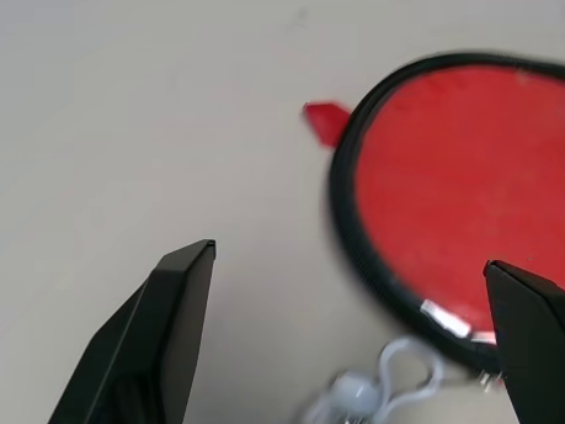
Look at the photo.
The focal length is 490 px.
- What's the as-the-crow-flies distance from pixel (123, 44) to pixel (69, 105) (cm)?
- My estimate is 4.8 centimeters.
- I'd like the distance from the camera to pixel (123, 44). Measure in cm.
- Looks like 27.8 centimeters.
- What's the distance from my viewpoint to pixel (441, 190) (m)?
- 0.217 meters, roughly.
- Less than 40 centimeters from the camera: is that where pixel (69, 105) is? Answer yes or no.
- yes
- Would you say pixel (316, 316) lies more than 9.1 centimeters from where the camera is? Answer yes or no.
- yes
